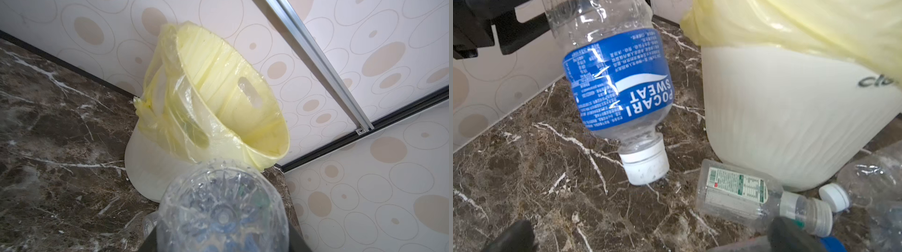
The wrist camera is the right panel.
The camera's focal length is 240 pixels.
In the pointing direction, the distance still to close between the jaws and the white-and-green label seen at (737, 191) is 6 in.
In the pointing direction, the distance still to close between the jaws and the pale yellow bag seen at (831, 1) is 4 in.
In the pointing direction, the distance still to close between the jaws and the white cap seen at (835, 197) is 6 in.
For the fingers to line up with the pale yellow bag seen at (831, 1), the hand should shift 5 in to the right.
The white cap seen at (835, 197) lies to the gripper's right.
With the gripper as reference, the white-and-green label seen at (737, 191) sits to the right.
